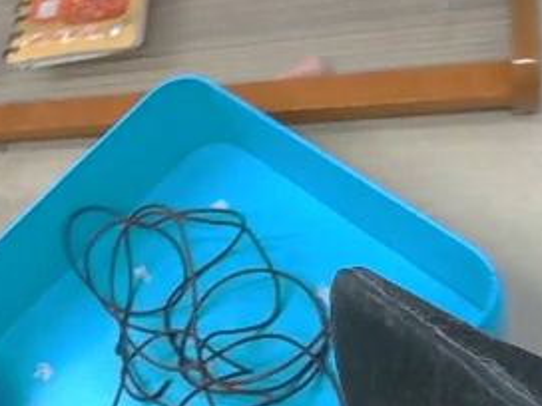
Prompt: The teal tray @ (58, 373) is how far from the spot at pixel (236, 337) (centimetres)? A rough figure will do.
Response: about 9 cm

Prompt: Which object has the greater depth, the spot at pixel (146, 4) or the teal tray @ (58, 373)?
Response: the spot at pixel (146, 4)

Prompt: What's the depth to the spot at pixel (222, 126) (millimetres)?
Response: about 435 mm

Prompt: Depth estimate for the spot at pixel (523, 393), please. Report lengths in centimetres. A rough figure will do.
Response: about 10 cm

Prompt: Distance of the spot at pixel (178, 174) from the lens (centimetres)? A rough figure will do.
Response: about 45 cm

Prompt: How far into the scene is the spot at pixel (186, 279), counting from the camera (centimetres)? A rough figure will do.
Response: about 41 cm

